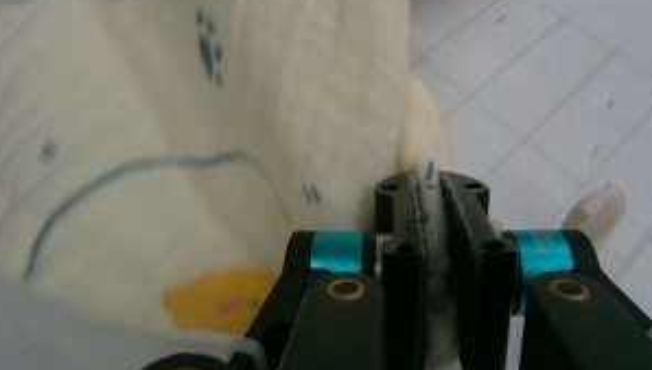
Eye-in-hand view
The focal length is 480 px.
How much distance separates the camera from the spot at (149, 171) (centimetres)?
10.2 cm
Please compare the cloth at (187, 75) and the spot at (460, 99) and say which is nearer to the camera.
the cloth at (187, 75)
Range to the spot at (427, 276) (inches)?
3.0 in
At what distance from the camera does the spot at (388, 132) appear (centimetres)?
9.5 cm
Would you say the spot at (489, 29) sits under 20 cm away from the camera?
yep
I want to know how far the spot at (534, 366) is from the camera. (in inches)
2.5 in
